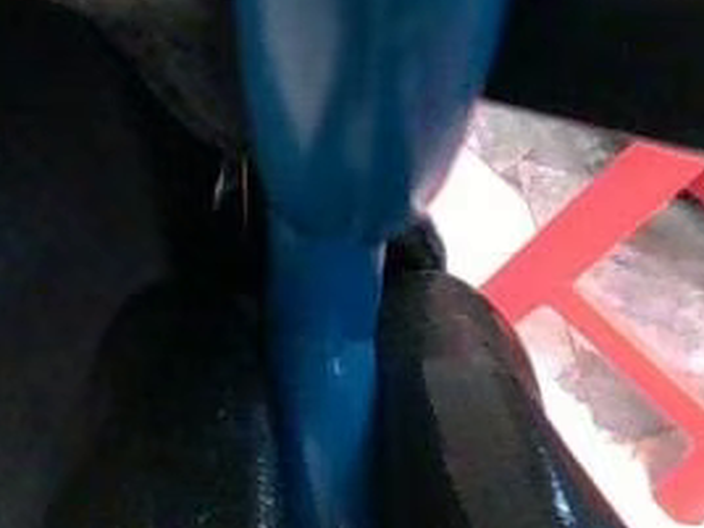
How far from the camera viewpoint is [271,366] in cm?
7.2

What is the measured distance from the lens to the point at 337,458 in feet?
0.228

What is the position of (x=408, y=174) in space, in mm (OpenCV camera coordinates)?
(3, -6, 67)

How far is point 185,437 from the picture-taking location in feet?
0.214

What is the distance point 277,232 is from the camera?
2.81 inches

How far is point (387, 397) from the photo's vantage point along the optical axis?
0.237ft

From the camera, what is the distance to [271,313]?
2.84 inches

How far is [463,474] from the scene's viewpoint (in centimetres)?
6.5

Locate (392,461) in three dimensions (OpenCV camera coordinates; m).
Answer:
(0.002, 0.013, 0.069)

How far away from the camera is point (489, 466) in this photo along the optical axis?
0.065m

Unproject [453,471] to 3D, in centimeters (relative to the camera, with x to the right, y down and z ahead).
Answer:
(0.6, 1.2, 6.5)

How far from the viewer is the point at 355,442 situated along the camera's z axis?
7.0 centimetres
